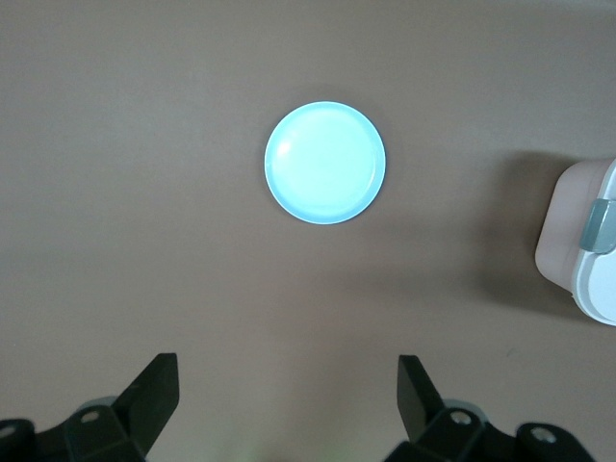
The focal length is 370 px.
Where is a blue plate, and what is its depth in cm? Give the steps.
Position in the image: (323, 151)
Edge pixels: (325, 102), (325, 223)
Size in pixels = 223 - 102 = 121 px
Real size ≈ 18.5 cm
Depth = focal length · real size / size in pixels = 370 · 18.5 / 121 = 56.6 cm
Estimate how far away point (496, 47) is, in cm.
56.2
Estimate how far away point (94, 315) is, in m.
0.634
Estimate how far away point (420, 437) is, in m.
0.098
